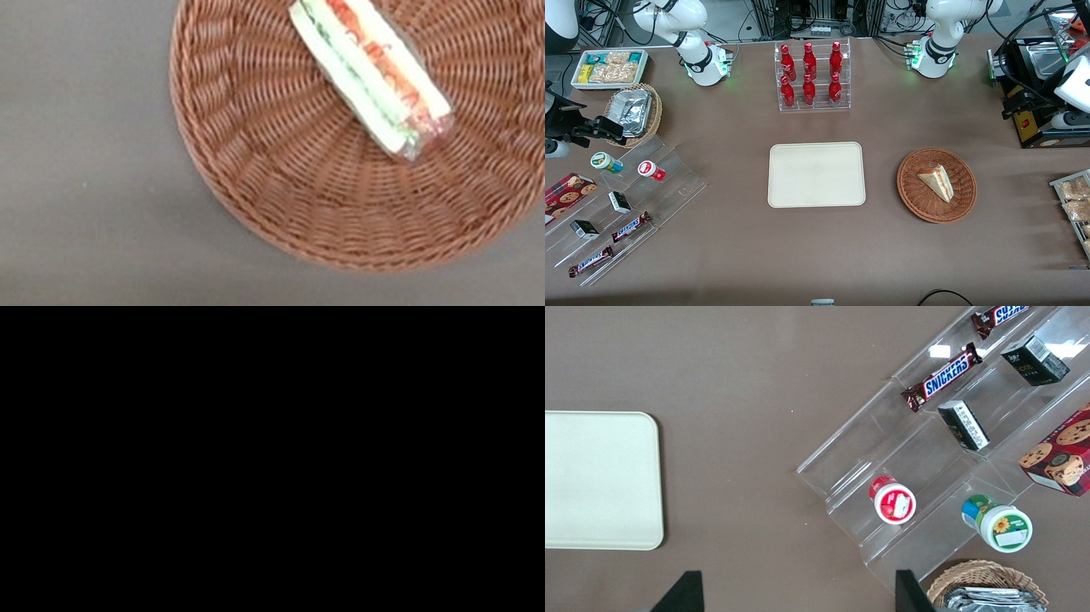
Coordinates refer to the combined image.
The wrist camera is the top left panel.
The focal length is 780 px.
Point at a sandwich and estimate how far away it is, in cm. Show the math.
Position in the image: (371, 65)
Opposite edges: (336, 87), (401, 38)
Span in the image = sqrt((401 - 336)**2 + (87 - 38)**2) = 81 px
Actual span ~ 5.1 cm
Depth = focal length * actual span / span in the image = 780 * 5.1 / 81 = 49.1 cm
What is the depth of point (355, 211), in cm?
59.7
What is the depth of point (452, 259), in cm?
56.5
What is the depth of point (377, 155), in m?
0.594
